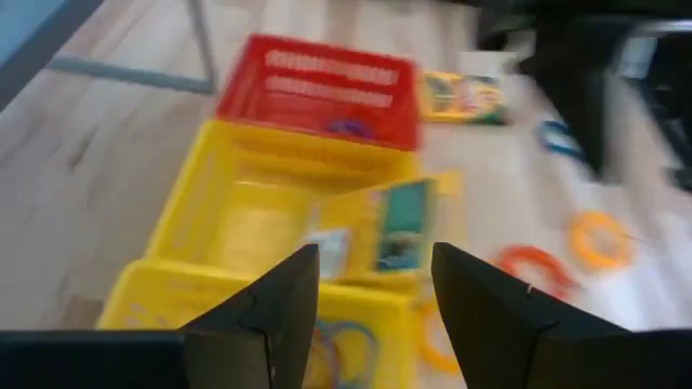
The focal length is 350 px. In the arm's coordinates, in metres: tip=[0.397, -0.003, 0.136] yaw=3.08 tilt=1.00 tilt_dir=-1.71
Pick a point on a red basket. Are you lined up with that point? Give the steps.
Red basket: pixel (328, 91)
Spot straight below the gripper: (340, 358)
Offset right in the picture ≈ -0.016 m
Offset up in the picture ≈ 0.241 m
Picture right, in the arm's axes = (cos(yaw), sin(yaw)) = (cos(3.08), sin(3.08)) = (-0.998, 0.062)
Picture up, in the arm's axes = (-sin(yaw), cos(yaw)) = (-0.062, -0.998)
Move = offset right × picture right + offset up × picture up = -0.016 × (-0.998, 0.062) + 0.241 × (-0.062, -0.998) = (0.001, -0.242) m
Target = tip + move = (0.397, -0.003) + (0.001, -0.242) = (0.398, -0.245) m
Distance to move = √(0.001² + (-0.242)²) = 0.242 m
Lined up (within 0.02 m)? 0.242 ≥ 0.02, so no
